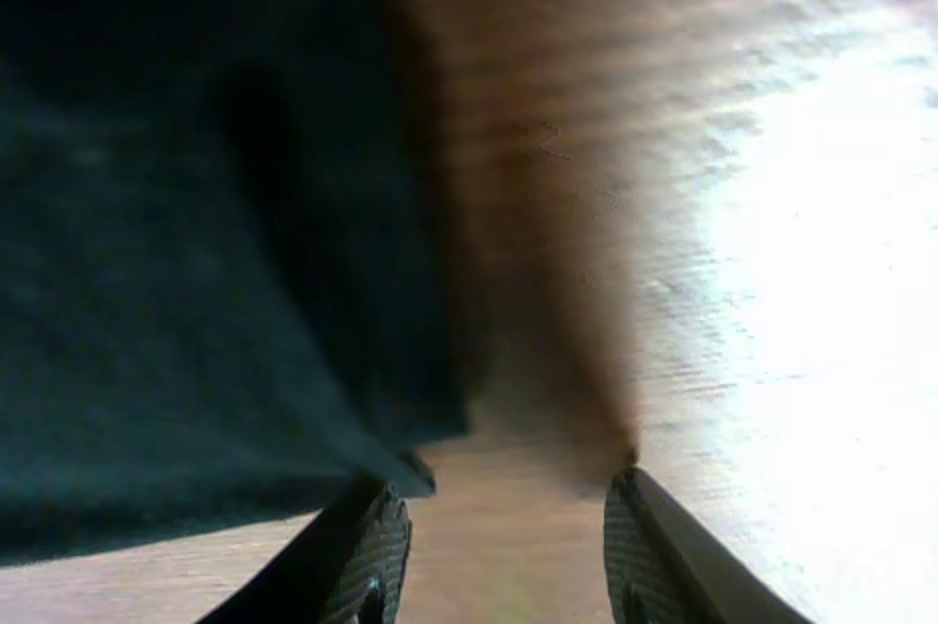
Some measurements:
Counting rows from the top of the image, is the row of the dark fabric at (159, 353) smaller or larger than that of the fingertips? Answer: The row number is smaller for the dark fabric at (159, 353).
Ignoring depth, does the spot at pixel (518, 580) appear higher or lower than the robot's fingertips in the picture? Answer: In the picture, the spot at pixel (518, 580) appears lower than the robot's fingertips.
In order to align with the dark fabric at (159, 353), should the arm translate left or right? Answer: Relative to the gripper, the dark fabric at (159, 353) is on the left.
